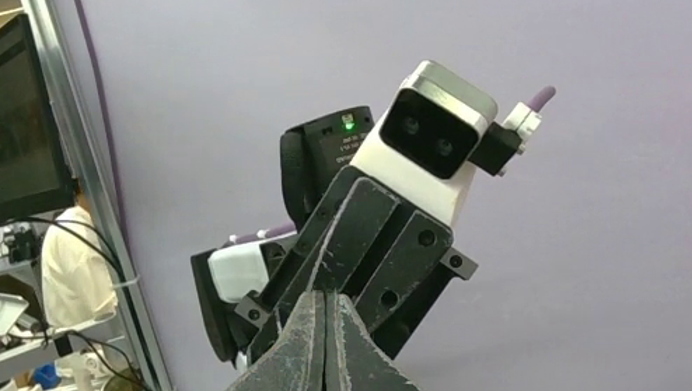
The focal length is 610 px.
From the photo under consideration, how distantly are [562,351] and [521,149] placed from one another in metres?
0.69

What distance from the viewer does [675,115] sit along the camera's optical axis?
2.728 ft

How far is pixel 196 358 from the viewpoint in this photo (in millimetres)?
853

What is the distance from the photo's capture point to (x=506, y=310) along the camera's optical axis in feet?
2.84

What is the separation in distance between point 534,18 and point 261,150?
1.296ft

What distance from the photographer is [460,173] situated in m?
0.29

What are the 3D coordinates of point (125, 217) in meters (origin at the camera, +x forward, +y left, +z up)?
(0.817, 0.301, -0.031)

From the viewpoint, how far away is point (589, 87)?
82.0 centimetres

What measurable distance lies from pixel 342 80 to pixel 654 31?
0.41 metres

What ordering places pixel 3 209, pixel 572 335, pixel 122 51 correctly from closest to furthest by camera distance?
pixel 3 209 < pixel 122 51 < pixel 572 335

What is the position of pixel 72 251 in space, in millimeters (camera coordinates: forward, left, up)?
(807, 373, -77)

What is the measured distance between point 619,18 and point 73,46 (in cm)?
70.1

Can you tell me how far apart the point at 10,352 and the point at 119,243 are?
7.67 inches

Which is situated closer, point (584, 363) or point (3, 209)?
point (3, 209)

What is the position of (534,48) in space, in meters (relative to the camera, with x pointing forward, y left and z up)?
(0.808, -0.246, 0.191)

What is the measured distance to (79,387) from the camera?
1.33 m

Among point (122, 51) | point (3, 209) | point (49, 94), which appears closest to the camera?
point (49, 94)

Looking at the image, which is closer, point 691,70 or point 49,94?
point 49,94

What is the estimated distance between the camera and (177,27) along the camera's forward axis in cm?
78.1

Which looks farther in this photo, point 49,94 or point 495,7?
point 495,7

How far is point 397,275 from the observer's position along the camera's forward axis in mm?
263

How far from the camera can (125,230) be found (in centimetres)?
81.8

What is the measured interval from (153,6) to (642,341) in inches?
32.49
